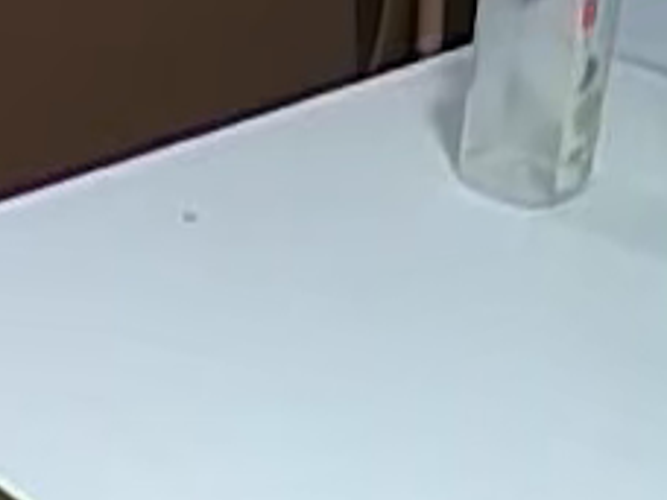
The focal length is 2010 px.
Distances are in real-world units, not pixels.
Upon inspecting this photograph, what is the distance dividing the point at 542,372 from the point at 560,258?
0.10 meters

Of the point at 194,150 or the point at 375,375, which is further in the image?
the point at 375,375

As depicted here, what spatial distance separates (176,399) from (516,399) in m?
0.20

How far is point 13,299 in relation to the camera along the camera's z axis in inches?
44.41

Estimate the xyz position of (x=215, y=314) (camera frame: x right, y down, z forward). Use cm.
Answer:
(-6.7, 3.6, 113.1)

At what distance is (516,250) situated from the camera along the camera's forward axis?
1080 millimetres

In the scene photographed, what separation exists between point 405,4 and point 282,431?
0.59 metres

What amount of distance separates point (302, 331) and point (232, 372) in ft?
0.19

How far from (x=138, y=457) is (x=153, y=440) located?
0.02 m

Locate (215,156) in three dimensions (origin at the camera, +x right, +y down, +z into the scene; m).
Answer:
(-0.062, -0.049, 1.043)

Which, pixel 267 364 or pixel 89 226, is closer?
pixel 89 226

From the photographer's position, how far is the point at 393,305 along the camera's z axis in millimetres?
1126

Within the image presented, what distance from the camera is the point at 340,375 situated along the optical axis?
1.17m

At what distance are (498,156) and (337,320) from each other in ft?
0.49

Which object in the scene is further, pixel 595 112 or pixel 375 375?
pixel 375 375

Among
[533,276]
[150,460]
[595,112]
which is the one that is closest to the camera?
[595,112]

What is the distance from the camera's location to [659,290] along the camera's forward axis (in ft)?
3.65

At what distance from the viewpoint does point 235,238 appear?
1.06m

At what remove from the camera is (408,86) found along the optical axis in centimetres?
107.2

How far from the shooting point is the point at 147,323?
1127 mm

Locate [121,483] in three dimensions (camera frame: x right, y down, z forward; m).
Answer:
(-0.135, 0.149, 1.273)

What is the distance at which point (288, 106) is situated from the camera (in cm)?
105.2

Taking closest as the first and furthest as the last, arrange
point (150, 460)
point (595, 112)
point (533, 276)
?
point (595, 112) → point (533, 276) → point (150, 460)
